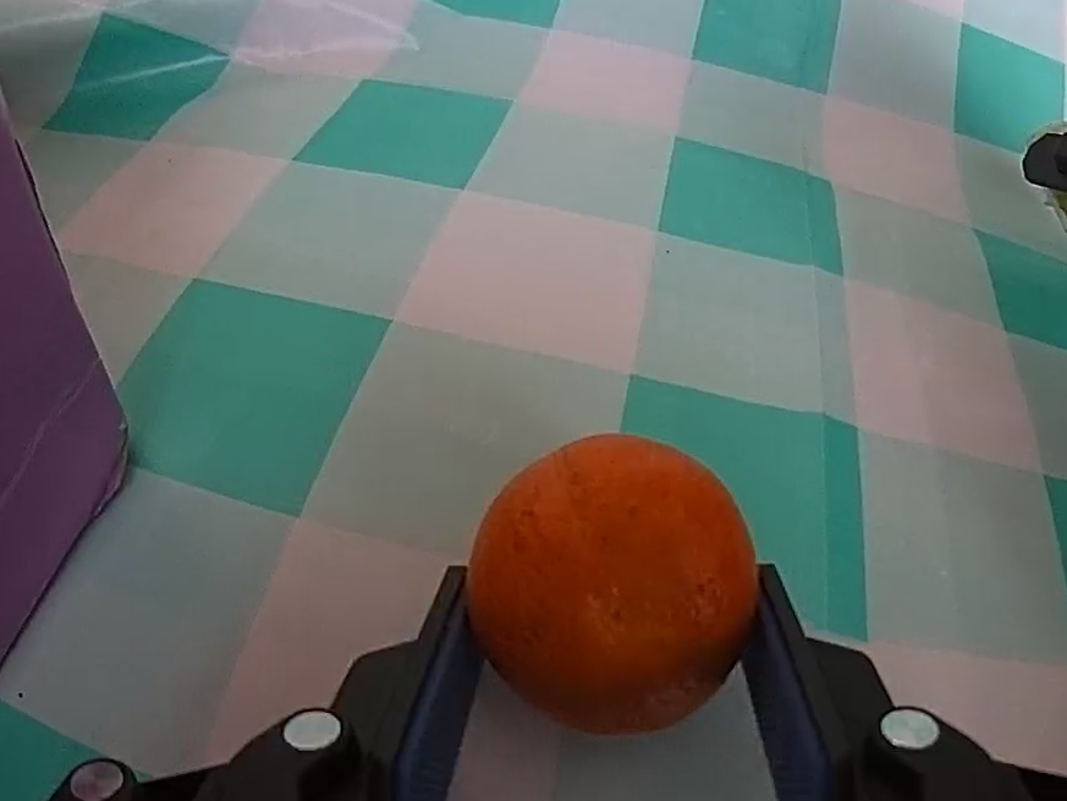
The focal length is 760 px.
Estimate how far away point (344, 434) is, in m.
0.150
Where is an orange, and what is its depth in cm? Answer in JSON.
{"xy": [615, 557], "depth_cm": 9.8}
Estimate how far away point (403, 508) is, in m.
0.141
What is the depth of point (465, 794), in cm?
10.9
